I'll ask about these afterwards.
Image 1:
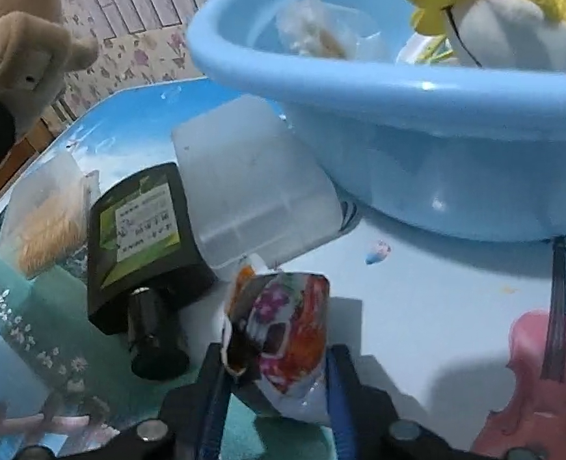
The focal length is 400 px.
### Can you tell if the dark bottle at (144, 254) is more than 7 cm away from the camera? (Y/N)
Y

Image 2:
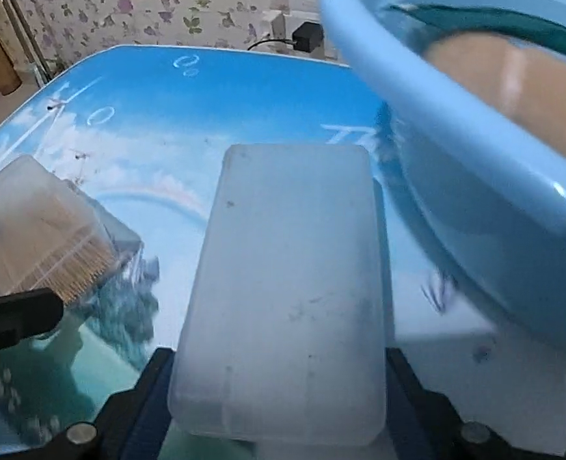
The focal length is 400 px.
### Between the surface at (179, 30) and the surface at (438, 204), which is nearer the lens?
The surface at (438, 204) is nearer the lens.

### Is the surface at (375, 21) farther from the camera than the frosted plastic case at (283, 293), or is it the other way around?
It would be the frosted plastic case at (283, 293).

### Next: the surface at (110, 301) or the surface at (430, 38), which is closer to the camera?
The surface at (430, 38) is the nearer one.

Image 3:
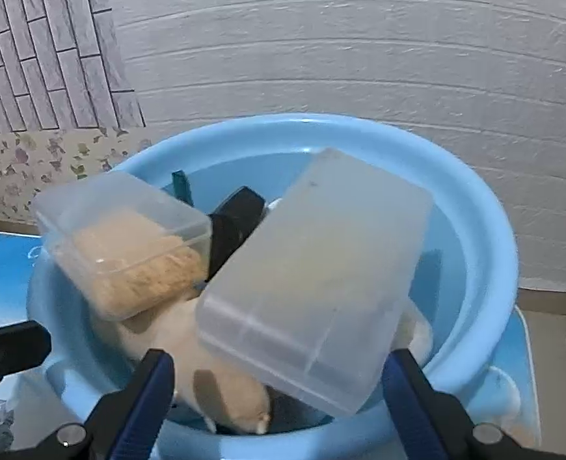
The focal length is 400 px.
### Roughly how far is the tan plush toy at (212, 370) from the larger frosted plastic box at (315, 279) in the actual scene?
About 4.9 cm.

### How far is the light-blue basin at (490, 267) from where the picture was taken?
I'd estimate 15.8 cm.

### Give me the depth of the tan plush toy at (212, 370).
I'd say 13.0 cm.

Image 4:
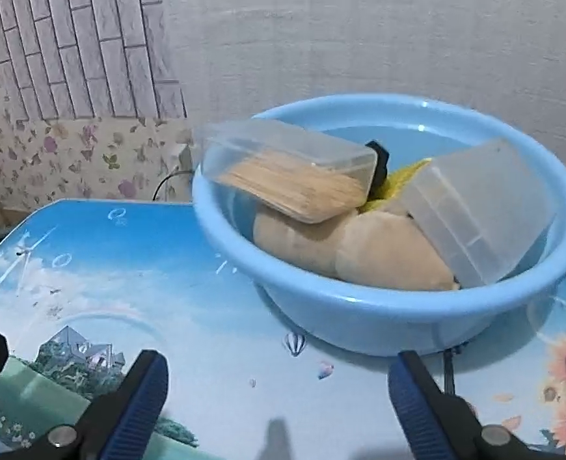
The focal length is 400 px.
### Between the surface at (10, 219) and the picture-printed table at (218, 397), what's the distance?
I get 155.2 cm.

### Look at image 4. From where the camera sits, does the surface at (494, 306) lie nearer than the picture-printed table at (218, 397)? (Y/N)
Y

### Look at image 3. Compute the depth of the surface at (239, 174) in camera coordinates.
Close to 30.5 cm.

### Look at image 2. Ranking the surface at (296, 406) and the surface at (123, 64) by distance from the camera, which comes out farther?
The more distant is the surface at (123, 64).

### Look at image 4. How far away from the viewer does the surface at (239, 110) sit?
83.5 cm, roughly.

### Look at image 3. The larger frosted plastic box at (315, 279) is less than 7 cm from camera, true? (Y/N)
N

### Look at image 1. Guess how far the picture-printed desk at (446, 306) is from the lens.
Somewhere near 13.5 cm.

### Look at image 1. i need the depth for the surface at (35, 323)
It's roughly 19.3 cm from the lens.

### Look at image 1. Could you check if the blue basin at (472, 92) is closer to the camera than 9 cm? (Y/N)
Y

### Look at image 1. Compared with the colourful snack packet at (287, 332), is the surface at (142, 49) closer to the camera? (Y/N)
N

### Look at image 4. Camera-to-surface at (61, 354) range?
About 24.8 cm from the camera.

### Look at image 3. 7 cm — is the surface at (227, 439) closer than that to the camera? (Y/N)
N

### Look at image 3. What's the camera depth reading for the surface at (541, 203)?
About 68.7 cm.

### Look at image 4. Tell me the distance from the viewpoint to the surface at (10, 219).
Its depth is about 134.1 cm.

